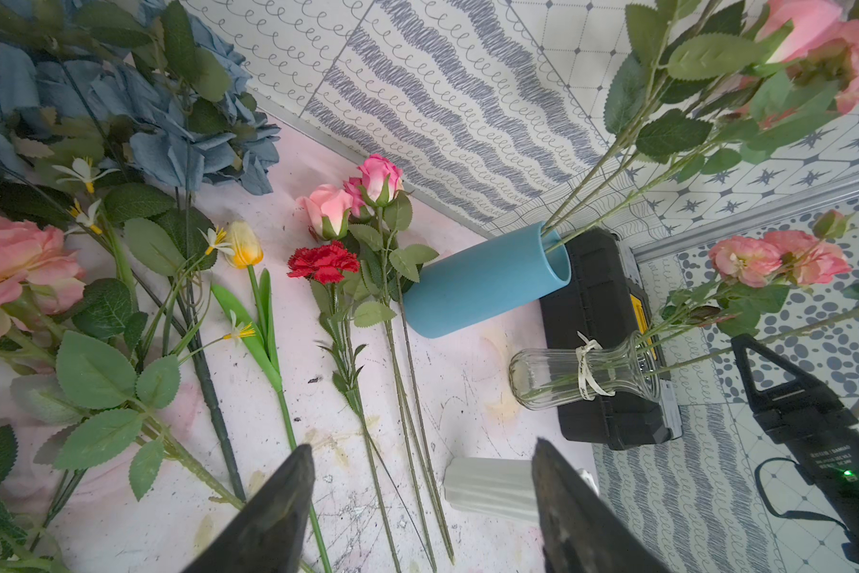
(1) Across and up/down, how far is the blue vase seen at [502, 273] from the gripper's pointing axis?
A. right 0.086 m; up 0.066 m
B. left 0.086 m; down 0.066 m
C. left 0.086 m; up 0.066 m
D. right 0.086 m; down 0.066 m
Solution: D.
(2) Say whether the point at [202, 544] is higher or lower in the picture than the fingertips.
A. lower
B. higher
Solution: A.
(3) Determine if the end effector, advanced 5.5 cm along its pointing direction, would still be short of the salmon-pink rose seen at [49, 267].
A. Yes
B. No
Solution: A.
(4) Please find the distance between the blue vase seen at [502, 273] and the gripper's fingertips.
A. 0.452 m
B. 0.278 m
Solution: B.
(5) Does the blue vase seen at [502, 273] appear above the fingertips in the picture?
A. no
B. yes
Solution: B.
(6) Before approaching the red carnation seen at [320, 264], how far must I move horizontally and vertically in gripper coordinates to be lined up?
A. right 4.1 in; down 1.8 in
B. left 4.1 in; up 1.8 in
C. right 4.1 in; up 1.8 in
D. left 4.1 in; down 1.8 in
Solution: D.
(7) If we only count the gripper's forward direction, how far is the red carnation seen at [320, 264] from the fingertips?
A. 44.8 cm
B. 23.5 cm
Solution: B.
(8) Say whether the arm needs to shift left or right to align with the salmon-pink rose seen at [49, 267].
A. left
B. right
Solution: A.
